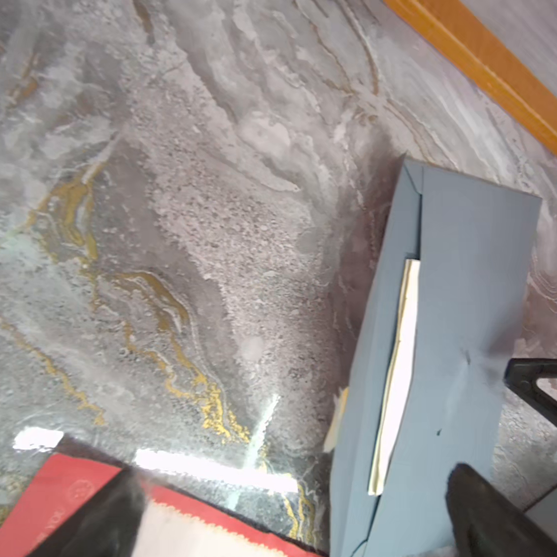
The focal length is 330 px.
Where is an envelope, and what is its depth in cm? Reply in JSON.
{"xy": [463, 224], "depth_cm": 19.2}
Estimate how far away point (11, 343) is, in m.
0.128
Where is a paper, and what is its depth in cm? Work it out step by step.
Position in the image: (403, 352)
Opposite edges: (380, 494), (418, 260)
Span in pixels = √((418 − 380)² + (494 − 260)²) = 237 px
True span ≈ 12.9 cm
Depth = focal length × true span ÷ span in pixels = 330 × 12.9 ÷ 237 = 18.0 cm
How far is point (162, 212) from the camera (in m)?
0.140
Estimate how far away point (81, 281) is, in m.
0.134
